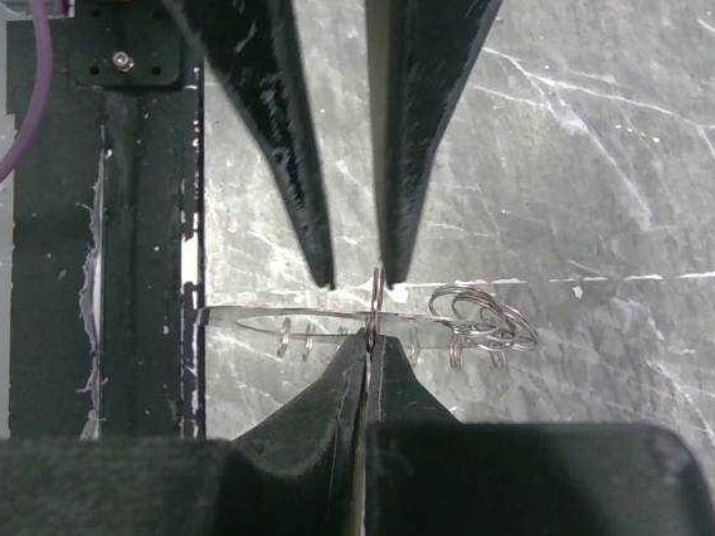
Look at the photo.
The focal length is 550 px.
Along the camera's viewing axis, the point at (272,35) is 7.9 centimeters out.
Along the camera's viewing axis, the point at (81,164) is 37.5 centimeters out.
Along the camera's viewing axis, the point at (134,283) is 36.8 centimeters out.
